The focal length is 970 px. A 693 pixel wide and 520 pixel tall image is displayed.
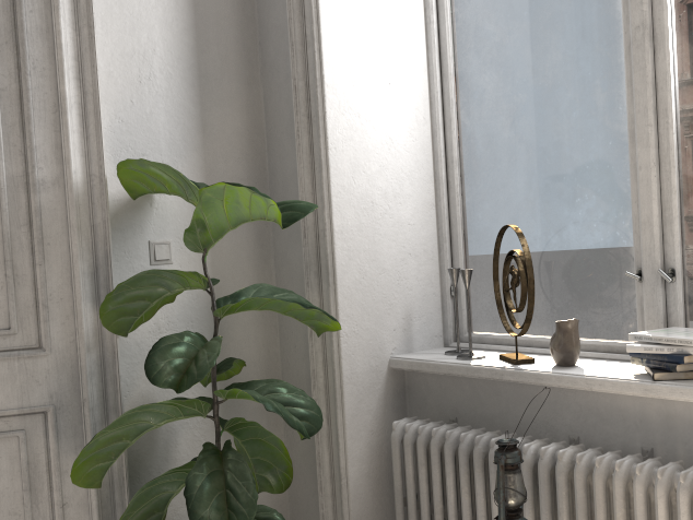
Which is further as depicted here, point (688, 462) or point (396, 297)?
point (396, 297)

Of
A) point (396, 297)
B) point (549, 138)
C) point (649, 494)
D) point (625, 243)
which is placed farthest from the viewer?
point (396, 297)

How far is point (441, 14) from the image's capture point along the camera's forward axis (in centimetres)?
339

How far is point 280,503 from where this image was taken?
11.3ft

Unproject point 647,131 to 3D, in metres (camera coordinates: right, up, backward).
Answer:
(0.86, 0.37, -2.71)

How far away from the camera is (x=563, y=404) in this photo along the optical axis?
9.13 ft

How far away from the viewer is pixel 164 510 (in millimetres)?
2976

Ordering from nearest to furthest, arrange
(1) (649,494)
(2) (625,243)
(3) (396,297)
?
(1) (649,494), (2) (625,243), (3) (396,297)

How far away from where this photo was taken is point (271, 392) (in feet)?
9.33

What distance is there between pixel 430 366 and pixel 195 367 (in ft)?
2.76

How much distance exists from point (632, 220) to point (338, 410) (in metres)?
1.13

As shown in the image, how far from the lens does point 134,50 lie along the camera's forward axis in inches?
124

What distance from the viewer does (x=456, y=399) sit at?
3144 millimetres

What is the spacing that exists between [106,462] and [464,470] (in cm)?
105

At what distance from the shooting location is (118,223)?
3.11m

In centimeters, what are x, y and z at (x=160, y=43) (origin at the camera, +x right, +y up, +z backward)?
(-60, 71, -321)

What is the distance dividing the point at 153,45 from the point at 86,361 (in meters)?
1.03

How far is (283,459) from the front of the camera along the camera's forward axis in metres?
3.06

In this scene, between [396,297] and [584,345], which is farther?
[396,297]

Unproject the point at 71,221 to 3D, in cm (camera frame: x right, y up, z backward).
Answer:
(-83, 12, -302)

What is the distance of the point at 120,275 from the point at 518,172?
4.35 ft

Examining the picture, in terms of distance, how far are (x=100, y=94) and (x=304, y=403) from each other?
1135 mm

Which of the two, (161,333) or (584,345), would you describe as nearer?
(584,345)
